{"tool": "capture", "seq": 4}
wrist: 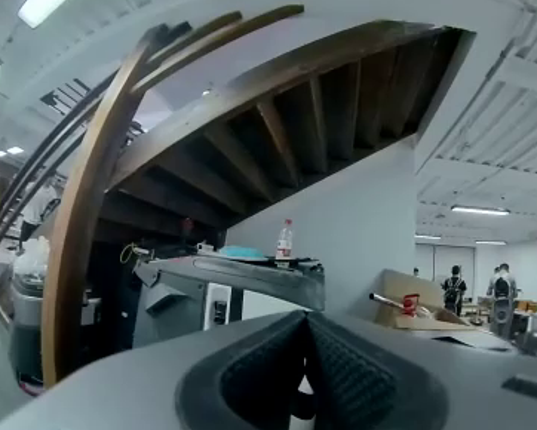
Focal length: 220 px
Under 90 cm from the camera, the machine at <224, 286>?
Yep.
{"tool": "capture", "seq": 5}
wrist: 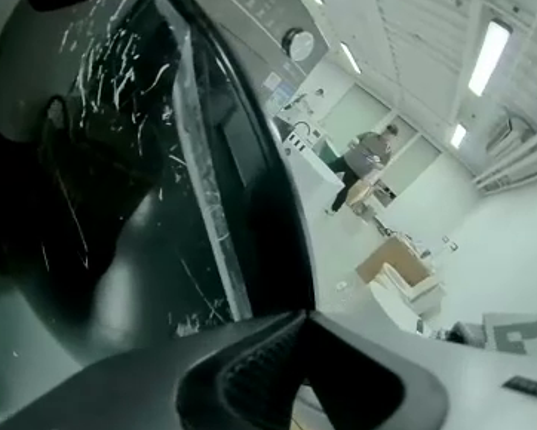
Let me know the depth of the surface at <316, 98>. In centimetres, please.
513 cm.
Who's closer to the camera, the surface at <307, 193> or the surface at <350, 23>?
The surface at <307, 193>.
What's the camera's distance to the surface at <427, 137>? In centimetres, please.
397 cm.
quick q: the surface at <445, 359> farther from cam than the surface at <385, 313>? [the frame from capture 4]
Nope.
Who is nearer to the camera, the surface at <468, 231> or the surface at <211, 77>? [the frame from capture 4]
The surface at <211, 77>.
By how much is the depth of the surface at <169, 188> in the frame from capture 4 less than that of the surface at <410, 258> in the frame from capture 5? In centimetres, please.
70 cm.
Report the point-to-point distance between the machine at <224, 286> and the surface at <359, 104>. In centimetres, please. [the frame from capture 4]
143 cm.
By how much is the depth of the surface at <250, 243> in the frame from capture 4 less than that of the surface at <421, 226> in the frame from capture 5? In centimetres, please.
199 cm.
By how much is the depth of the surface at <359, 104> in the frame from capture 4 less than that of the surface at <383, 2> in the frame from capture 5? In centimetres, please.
67 cm.
